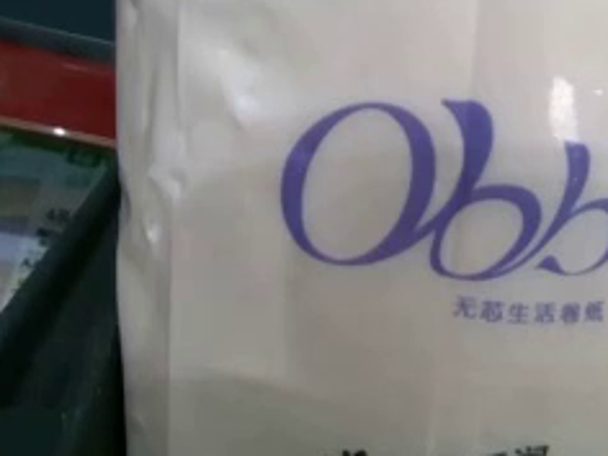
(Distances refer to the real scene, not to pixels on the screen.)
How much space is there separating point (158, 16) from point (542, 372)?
5.1 centimetres

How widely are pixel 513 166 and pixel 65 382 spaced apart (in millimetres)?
50

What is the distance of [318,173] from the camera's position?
0.078 meters

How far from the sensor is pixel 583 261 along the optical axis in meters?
0.081

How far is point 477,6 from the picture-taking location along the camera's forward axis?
72 millimetres

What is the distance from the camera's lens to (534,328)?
0.272 feet

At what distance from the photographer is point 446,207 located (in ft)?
0.257

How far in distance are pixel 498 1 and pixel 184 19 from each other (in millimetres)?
29

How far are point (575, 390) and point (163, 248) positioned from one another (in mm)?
44

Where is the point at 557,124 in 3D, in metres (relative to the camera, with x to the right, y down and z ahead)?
(0.024, -0.009, 0.076)

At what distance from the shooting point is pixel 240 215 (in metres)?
0.082

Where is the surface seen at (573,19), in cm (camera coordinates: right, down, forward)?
(2.4, -1.9, 7.3)

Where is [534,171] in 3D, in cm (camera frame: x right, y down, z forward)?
(2.2, -0.5, 7.7)

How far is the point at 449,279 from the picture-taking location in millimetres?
81

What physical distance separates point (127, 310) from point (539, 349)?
1.69 inches

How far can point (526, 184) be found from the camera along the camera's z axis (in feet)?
0.254

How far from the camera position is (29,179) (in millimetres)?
790
